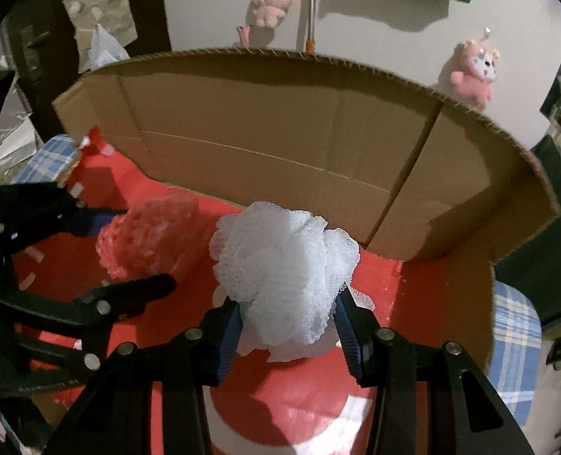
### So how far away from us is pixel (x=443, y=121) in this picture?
0.08m

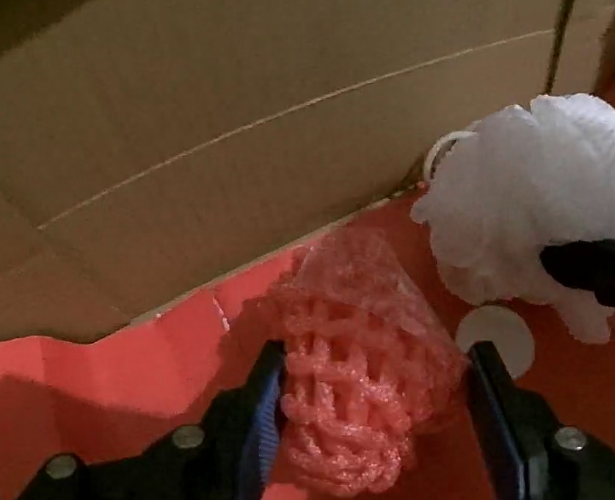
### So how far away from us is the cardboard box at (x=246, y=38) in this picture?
0.11m

